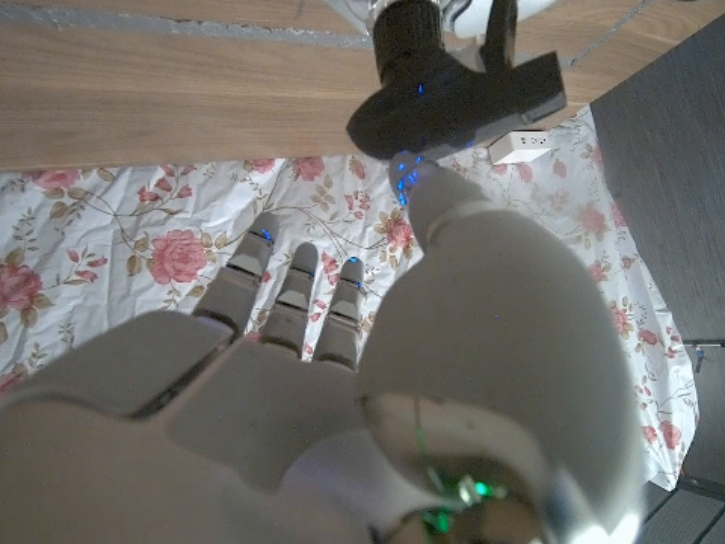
Work out how far point (130, 224) is from the camera's viewpoint. Measure in centimeters. Roughly is fine. Answer in a sentence.

Relative to the camera, point (130, 224) sits at a depth of 53 centimetres.

Report the point-to-point distance between point (186, 269) and point (687, 166). Measure in centimeters. Roughly is fine. Answer in a sentence.

Point (687, 166) lies at a distance from point (186, 269) of about 200 centimetres.

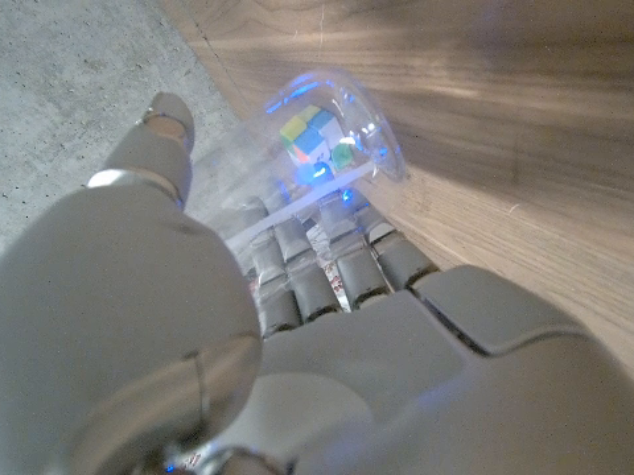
Work out how far point (464, 168) is from the camera's viewpoint. Measure in centimeters. Roughly is fine. Answer in a sentence.

Relative to the camera, point (464, 168) sits at a depth of 18 centimetres.

Report the point-to-point distance between point (464, 168) and point (106, 36). Measure in centimeters. Roughly is fine. Answer in a sentence.

Point (106, 36) lies at a distance from point (464, 168) of about 76 centimetres.

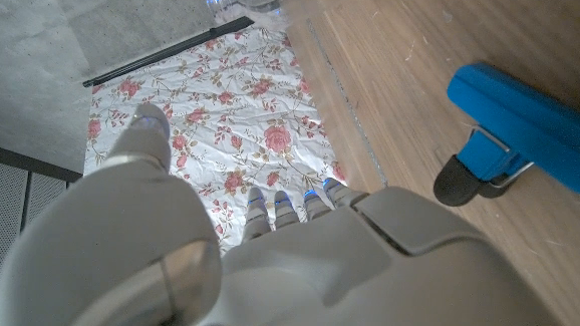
Work out how far point (532, 133) is from the camera's viewpoint. Measure in centimeters. Roughly is fine. Answer in a sentence.

Relative to the camera, point (532, 133) sits at a depth of 10 centimetres.

Report the point-to-point distance between point (150, 33) and point (465, 89). Measure in centimeters. Roughly is fine. Answer in a sentence.

Point (465, 89) lies at a distance from point (150, 33) of about 109 centimetres.

